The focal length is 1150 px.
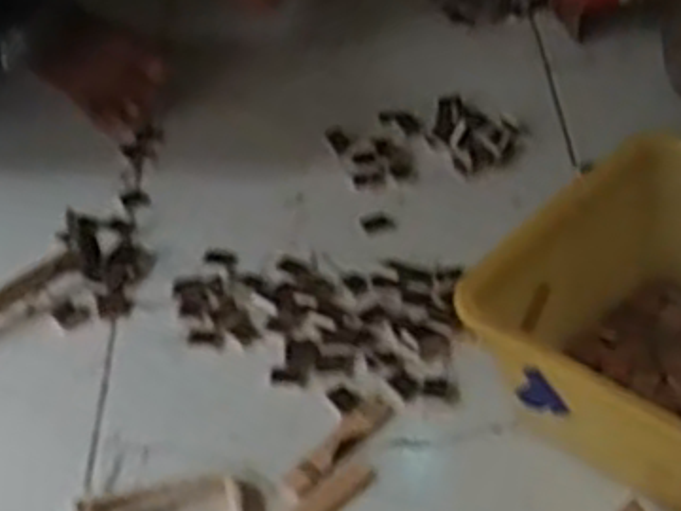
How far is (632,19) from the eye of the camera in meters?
1.14

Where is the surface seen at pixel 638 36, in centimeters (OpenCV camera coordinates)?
(29.9, -22.0, 114.4)

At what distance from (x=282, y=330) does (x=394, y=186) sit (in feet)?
0.64

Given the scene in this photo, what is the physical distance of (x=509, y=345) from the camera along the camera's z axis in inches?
29.14

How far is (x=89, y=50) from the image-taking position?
3.489 ft

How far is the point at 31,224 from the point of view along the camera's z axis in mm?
1033

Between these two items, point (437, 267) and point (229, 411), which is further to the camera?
point (437, 267)

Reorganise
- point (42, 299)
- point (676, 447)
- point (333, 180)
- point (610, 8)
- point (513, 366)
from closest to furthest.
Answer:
point (676, 447), point (513, 366), point (42, 299), point (333, 180), point (610, 8)

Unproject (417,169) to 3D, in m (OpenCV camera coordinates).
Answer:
(0.068, -0.076, 1.024)

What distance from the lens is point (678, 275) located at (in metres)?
0.87

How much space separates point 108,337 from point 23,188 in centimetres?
22.3

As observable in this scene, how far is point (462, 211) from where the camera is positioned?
97.4cm

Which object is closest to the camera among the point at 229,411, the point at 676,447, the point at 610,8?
the point at 676,447

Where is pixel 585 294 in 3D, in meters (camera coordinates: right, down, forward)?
(0.183, 0.029, 0.849)

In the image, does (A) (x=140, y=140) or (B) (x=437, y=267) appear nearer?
(B) (x=437, y=267)

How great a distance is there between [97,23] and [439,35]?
1.115 feet

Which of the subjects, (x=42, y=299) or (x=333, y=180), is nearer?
(x=42, y=299)

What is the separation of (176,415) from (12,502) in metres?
0.12

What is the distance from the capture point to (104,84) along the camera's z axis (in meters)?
1.08

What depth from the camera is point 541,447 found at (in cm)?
78.9

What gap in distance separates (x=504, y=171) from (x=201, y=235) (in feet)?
0.88

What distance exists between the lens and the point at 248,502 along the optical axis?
0.77 metres

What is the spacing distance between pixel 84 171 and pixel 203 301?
218 millimetres
